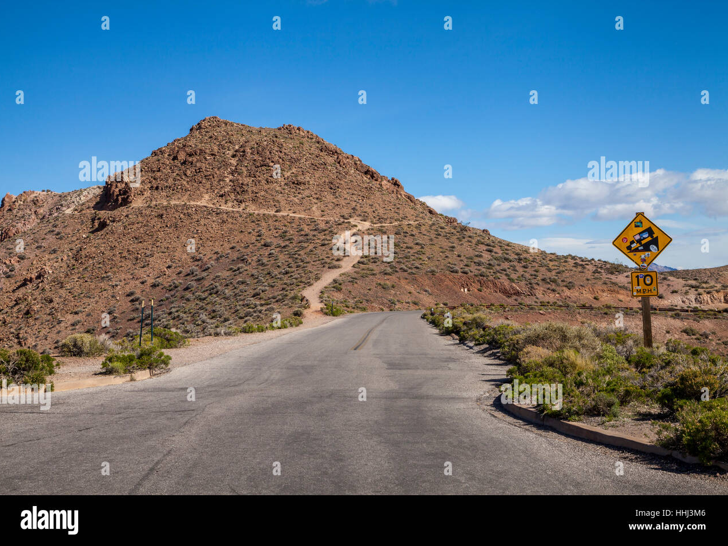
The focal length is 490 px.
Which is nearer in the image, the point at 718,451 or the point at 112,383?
the point at 718,451

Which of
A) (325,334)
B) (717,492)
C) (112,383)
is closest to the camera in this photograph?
(717,492)

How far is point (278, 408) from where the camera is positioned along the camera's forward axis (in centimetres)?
859

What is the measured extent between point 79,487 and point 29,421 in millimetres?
4029

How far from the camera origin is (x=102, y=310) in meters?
55.4

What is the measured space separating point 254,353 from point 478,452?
41.5ft

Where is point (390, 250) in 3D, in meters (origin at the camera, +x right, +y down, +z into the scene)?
(3.66, -3.07, 67.01)

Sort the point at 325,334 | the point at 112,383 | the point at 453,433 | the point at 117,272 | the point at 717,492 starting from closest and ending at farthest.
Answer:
the point at 717,492 → the point at 453,433 → the point at 112,383 → the point at 325,334 → the point at 117,272

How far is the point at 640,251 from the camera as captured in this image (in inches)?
494

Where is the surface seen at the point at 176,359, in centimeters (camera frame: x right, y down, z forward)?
(-622, 287, 1624)

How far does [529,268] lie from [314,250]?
95.3 ft

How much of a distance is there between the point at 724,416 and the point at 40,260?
88.0m

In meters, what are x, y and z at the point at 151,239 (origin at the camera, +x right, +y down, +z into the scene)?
(-31.90, -5.01, 73.63)

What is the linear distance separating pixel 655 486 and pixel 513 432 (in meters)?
2.30

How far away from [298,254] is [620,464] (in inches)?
2315

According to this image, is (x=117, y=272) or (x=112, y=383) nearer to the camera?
(x=112, y=383)

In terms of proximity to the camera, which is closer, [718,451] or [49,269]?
[718,451]

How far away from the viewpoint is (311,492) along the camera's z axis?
4.67 meters

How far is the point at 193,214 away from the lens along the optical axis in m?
78.9

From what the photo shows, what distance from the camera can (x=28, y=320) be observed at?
56.0 m

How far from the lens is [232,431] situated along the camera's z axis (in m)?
7.04

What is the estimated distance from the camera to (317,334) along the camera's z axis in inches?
972

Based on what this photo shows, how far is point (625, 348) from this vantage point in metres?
13.6
